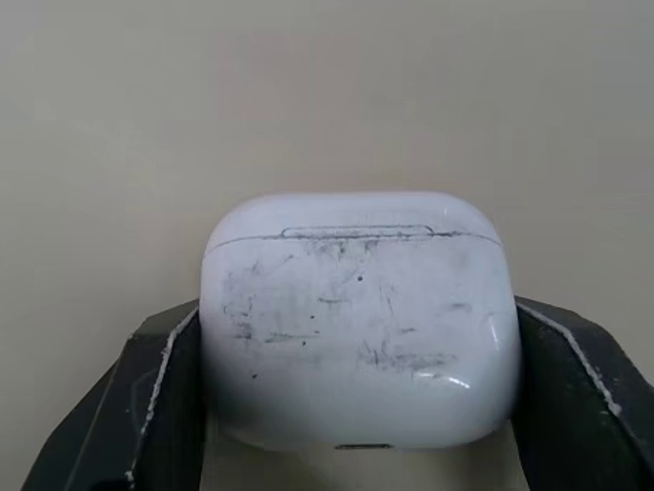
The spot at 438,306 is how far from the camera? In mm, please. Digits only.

81

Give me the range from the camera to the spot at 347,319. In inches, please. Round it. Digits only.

3

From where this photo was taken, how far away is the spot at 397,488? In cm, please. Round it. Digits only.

9

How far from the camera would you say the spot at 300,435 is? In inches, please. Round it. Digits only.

3

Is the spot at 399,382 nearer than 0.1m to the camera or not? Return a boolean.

True

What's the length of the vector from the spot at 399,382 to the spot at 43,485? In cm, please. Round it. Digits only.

5

